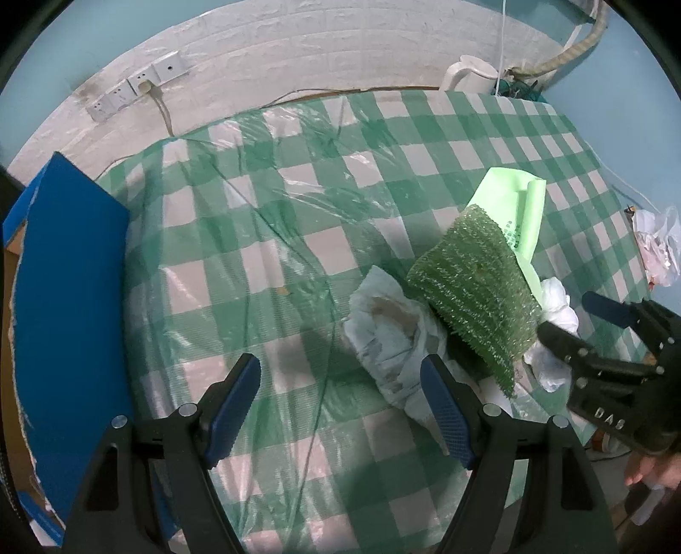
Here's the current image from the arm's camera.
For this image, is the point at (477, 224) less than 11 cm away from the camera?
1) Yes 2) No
2) No
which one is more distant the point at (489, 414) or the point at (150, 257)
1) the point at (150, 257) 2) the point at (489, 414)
1) the point at (150, 257)
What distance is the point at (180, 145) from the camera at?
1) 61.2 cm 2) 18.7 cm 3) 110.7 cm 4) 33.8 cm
2) 18.7 cm
